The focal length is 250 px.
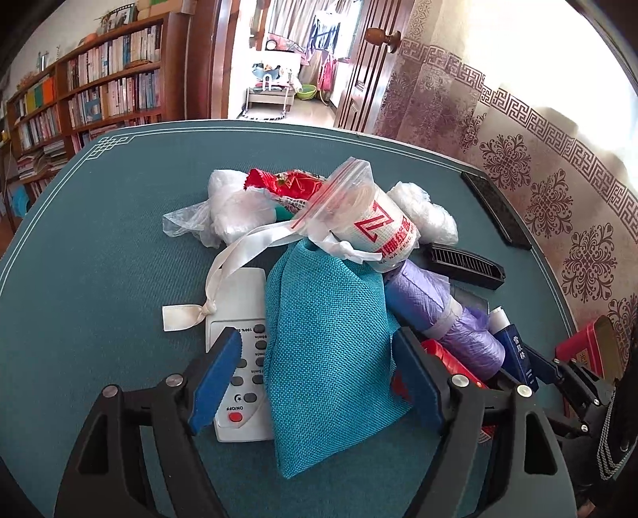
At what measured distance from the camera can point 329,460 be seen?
0.10 m

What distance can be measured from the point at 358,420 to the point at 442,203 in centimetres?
27.5

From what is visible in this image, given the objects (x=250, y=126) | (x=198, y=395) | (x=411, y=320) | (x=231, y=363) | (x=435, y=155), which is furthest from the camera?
(x=435, y=155)

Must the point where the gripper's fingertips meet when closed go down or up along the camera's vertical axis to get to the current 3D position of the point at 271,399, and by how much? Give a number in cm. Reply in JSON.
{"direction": "down", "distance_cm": 2.3}

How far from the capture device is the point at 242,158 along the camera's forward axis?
0.819ft

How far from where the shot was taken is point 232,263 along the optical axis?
12.4cm

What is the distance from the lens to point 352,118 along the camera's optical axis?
79.5 centimetres

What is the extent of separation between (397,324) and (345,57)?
4241 millimetres

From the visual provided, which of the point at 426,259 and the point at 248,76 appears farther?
the point at 248,76

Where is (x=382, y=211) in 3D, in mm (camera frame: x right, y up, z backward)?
(34, 28, -119)

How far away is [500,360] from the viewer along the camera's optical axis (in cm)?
12.6

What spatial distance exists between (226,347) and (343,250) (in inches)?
2.70

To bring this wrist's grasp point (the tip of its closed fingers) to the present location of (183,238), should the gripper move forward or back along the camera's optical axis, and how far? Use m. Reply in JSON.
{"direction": "forward", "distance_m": 0.040}

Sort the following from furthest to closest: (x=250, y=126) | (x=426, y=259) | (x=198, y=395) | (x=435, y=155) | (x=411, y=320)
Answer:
(x=435, y=155) → (x=250, y=126) → (x=426, y=259) → (x=411, y=320) → (x=198, y=395)

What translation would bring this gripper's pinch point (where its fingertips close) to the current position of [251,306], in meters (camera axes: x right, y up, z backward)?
(-0.036, 0.012, -0.005)

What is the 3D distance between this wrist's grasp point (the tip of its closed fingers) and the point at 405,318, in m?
0.06

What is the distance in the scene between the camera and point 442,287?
138 millimetres

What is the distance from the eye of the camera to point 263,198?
158 millimetres

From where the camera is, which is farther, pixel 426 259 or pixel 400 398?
pixel 426 259

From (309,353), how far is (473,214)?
0.31 meters

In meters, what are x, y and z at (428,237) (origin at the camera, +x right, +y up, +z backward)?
(0.099, 0.026, -0.199)

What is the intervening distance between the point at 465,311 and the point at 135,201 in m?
0.29

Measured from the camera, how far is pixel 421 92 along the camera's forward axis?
1.173 ft

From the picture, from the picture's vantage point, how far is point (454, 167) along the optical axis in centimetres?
37.0

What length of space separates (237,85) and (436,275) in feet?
9.12

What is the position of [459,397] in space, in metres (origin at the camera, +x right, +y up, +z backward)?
(0.047, -0.042, -0.061)

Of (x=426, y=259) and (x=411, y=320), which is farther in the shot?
(x=426, y=259)
